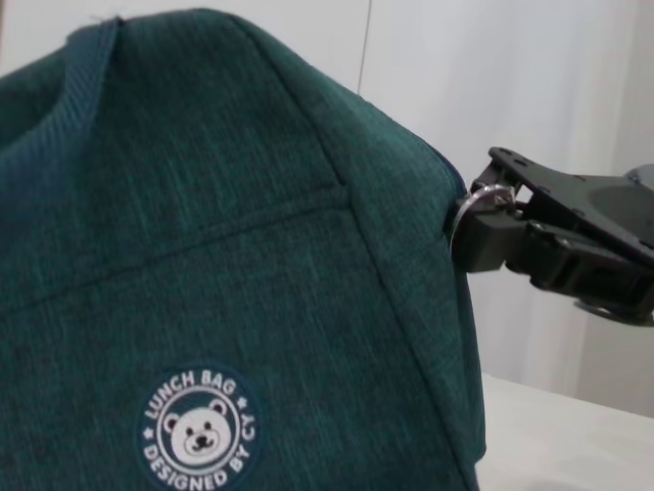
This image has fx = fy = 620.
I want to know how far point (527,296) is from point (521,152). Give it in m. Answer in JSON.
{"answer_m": 0.280}

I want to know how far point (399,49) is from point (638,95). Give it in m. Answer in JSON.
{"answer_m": 0.997}

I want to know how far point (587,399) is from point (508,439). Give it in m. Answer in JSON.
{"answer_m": 1.018}

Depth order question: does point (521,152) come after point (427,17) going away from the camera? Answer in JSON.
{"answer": true}

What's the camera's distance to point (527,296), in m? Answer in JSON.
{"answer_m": 1.159}

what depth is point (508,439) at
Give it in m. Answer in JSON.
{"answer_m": 0.610}

